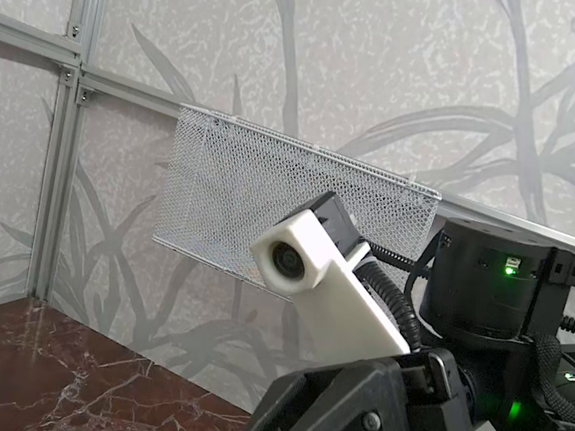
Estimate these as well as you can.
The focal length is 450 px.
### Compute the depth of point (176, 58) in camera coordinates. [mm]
727

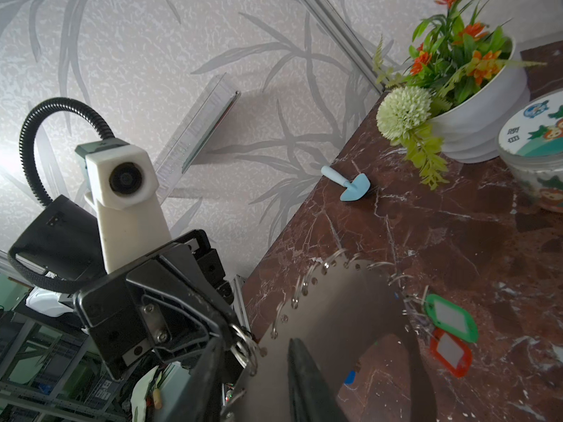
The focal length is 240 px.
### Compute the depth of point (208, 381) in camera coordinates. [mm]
67

